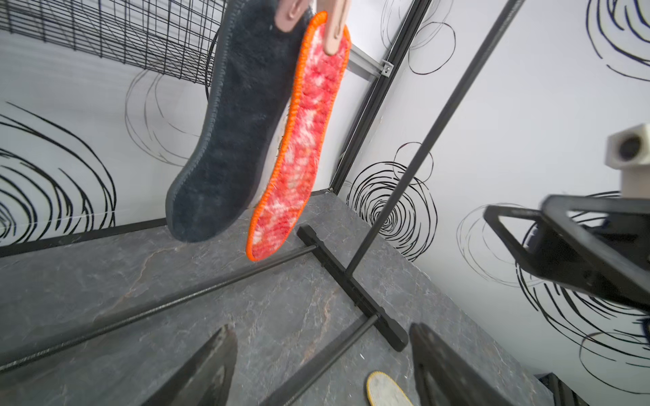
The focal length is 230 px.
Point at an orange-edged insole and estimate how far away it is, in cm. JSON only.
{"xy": [319, 69], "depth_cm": 16.7}
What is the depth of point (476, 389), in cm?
6.0
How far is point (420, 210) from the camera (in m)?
0.683
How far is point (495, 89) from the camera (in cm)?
52.7
